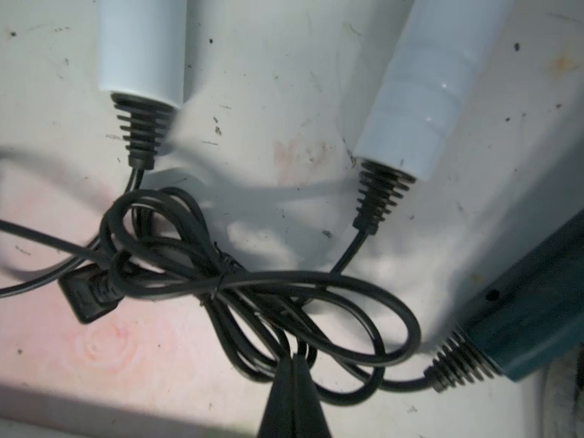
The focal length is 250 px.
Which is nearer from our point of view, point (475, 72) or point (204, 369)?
point (475, 72)

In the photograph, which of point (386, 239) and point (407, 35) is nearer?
point (407, 35)

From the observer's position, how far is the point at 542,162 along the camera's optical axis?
0.404ft

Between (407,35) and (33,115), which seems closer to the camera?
(407,35)

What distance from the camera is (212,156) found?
0.420ft

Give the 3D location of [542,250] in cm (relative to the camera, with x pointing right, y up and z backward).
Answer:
(11.7, -1.4, -11.8)

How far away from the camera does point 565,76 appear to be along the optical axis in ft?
0.39

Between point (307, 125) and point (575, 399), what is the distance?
188 mm

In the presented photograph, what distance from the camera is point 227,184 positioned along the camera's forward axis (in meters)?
0.13

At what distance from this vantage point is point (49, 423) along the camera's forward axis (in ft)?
0.48

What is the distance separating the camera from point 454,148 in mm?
124

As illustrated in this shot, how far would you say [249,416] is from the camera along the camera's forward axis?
14.1cm

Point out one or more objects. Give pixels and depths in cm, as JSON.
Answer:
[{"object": "plug", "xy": [88, 296], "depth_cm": 11.9}, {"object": "dark green blow dryer", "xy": [547, 303], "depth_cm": 10.3}]

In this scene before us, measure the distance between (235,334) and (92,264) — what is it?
8.4cm

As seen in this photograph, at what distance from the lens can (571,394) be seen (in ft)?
0.41

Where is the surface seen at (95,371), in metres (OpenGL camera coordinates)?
(-0.119, -0.086, -0.143)

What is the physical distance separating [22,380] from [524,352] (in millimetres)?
271

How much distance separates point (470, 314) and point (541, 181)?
70 millimetres
